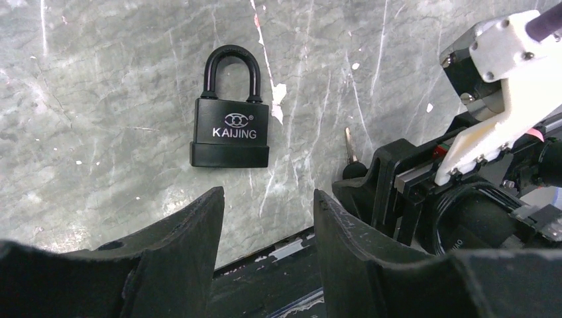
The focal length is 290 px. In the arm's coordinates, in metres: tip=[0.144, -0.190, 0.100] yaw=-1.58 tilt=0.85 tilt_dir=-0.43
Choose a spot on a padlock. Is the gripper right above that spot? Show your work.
Padlock: at (231, 126)
Spot straight below the gripper: (225, 168)
Error right in the picture ≈ -0.002 m
Error up in the picture ≈ 0.034 m
Picture right, in the arm's axes = (cos(yaw), sin(yaw)) = (cos(-1.58), sin(-1.58)) = (-0.009, -1.000)
Picture up, in the arm's axes = (-sin(yaw), cos(yaw)) = (1.000, -0.009)
Move = error right × picture right + error up × picture up = -0.002 × (-0.009, -1.000) + 0.034 × (1.000, -0.009) = (0.034, 0.002) m
New position = tip + move = (0.144, -0.190) + (0.034, 0.002) = (0.178, -0.188) m
Length of the move = √(0.034² + 0.002²) = 0.034 m
Lined up (within 0.02 m)? 0.034 ≥ 0.02, so no
